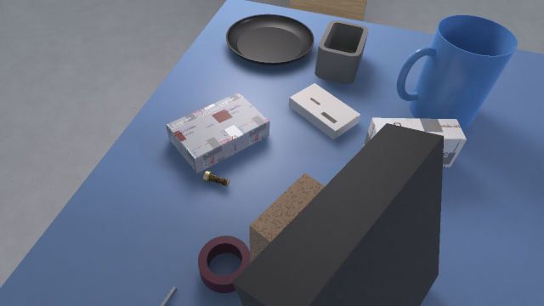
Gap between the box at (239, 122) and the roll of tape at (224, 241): 9.6 centimeters
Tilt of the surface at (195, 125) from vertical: 90 degrees
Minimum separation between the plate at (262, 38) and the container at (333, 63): 1.5 centimeters
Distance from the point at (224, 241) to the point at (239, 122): 15.4 centimeters
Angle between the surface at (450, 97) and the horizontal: 89 degrees
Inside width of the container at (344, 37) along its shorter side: 4.6 centimeters
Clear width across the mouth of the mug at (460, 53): 8.5 centimeters
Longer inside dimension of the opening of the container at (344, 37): 7.3 centimeters
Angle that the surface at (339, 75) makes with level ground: 90 degrees
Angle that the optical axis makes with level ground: 48 degrees
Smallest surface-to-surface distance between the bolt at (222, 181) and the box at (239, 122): 0.9 centimeters
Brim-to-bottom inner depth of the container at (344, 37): 4.0 centimeters
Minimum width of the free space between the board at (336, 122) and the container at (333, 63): 3.3 centimeters
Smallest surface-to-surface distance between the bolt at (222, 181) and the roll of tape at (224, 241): 6.8 centimeters
